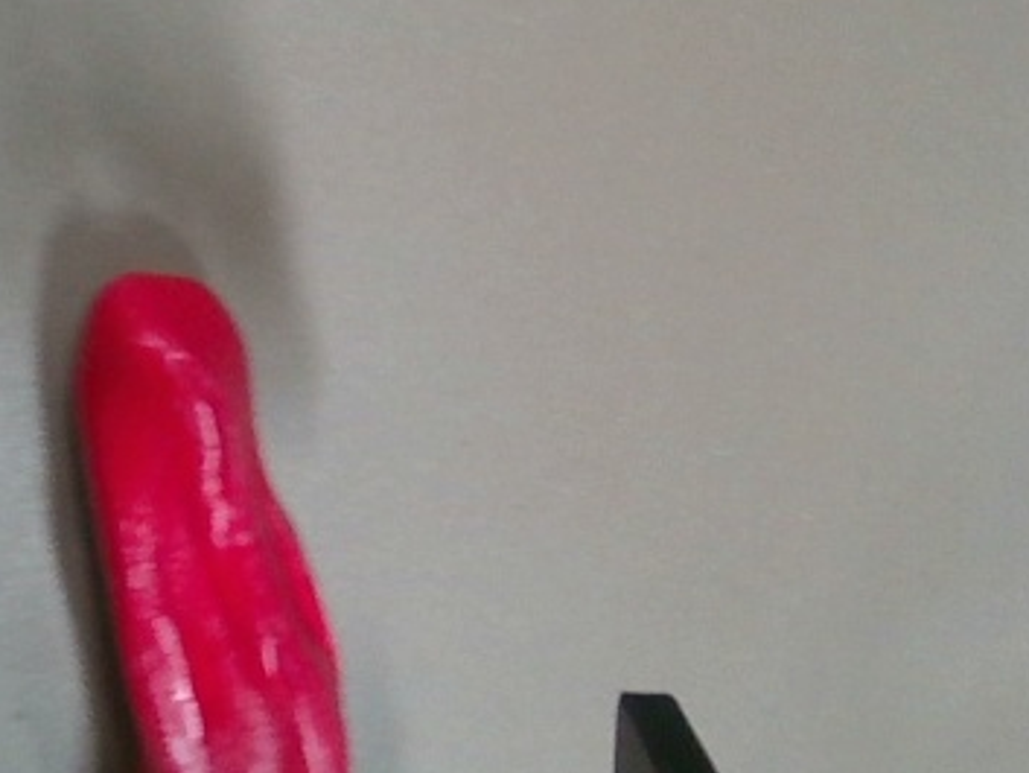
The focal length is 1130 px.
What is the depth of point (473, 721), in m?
0.239
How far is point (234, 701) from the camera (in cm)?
17.6
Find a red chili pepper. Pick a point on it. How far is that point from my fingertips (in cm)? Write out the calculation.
Where the fingertips would meet: pixel (285, 757), depth: about 16.4 cm
Red chili pepper: pixel (220, 622), depth: about 17.4 cm
Forward = object depth - fingertip depth = 17.4 - 16.4 = 1.0 cm
Right of the fingertips: about -1.1 cm
Down from the fingertips: about -1.7 cm
Distance = sqrt(forward^2 + right^2 + down^2) = sqrt(1.0^2 + (-1.1)^2 + (-1.7)^2) = 2.3 cm
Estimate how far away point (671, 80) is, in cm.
21.0
